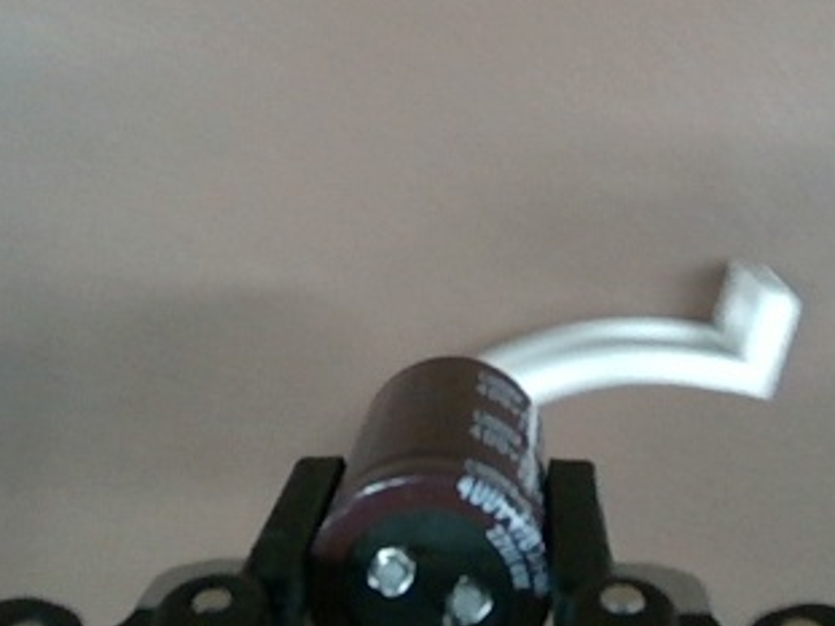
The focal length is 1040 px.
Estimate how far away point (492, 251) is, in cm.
25.7
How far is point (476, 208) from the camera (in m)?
0.256
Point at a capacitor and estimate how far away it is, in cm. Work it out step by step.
Position in the image: (430, 589)
Opposite edges: (323, 525), (543, 525)
Size in the image = 543 - 323 = 220 px
True size ≈ 2.8 cm
Distance from the camera = focal length · true size / size in the image = 1040 · 2.8 / 220 = 13.2 cm
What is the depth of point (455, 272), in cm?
25.6
